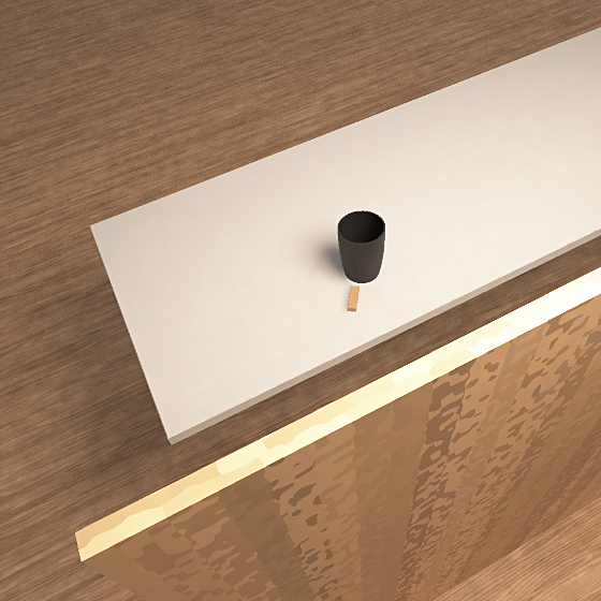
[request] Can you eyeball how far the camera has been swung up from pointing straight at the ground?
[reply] 39°.
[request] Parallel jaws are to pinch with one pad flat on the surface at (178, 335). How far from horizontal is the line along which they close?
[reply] 90°.
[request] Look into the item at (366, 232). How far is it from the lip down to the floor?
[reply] 0.122 m.
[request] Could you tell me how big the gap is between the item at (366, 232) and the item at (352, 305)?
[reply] 0.015 m.
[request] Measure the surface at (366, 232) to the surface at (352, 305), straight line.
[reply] 0.162 m.
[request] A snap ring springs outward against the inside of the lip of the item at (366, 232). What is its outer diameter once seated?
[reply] 0.088 m.
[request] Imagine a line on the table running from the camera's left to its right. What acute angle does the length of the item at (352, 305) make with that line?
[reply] 80°.
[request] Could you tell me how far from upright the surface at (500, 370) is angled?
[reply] 0°.
